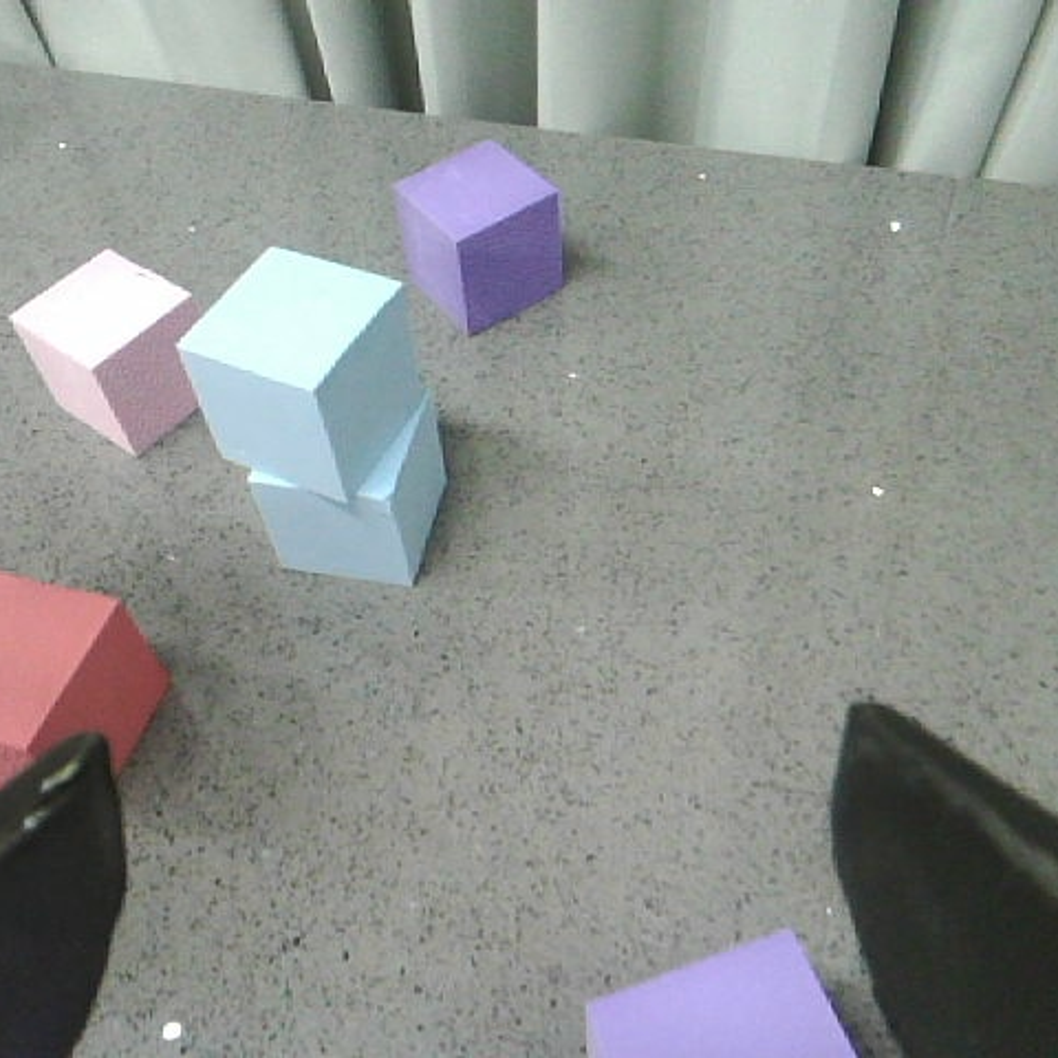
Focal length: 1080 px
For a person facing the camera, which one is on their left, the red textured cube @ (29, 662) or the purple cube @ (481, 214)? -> the purple cube
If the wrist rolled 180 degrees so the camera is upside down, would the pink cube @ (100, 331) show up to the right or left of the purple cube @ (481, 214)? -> right
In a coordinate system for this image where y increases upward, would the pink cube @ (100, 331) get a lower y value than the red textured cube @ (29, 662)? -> no
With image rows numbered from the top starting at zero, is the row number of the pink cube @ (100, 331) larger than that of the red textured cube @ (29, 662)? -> no
